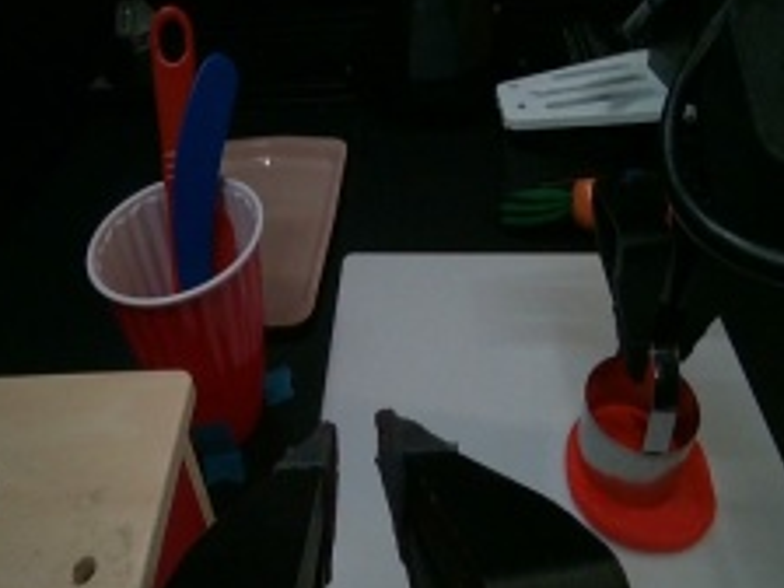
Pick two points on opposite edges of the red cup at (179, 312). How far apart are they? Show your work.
Physical size ≈ 7.4 cm
Edge pixels: (118, 314), (261, 310)
Size in the image = √((261 − 118)² + (314 − 310)²) = 143 px
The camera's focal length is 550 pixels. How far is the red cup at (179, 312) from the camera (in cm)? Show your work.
Depth = focal length × physical size ÷ size in the image = 550 × 7.4 ÷ 143 = 28.5 cm
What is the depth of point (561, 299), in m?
0.385
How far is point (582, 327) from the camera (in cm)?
36.7
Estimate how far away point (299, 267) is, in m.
0.434
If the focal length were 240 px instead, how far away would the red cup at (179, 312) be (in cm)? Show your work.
Depth = focal length × physical size ÷ size in the image = 240 × 7.4 ÷ 143 = 12.4 cm
